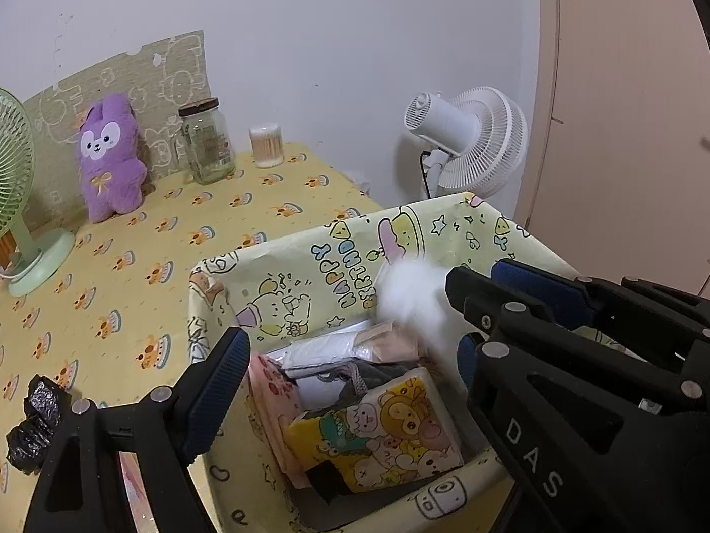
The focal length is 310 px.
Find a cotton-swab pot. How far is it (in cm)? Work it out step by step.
Pixel: (265, 146)
Edges: (251, 149), (283, 143)
Apparent size = √((283 − 251)² + (149 − 143)²) = 33 px
Real size ≈ 5.7 cm
Depth = focal length × real size ÷ apparent size = 310 × 5.7 ÷ 33 = 53.5 cm
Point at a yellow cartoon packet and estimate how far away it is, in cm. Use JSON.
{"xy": [378, 435], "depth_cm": 11.6}
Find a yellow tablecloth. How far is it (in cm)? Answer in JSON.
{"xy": [156, 248], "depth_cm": 34.3}
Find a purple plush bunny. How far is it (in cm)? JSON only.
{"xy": [109, 155], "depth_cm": 38.3}
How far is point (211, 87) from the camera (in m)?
0.501
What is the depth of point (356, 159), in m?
0.748
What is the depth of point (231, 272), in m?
0.163
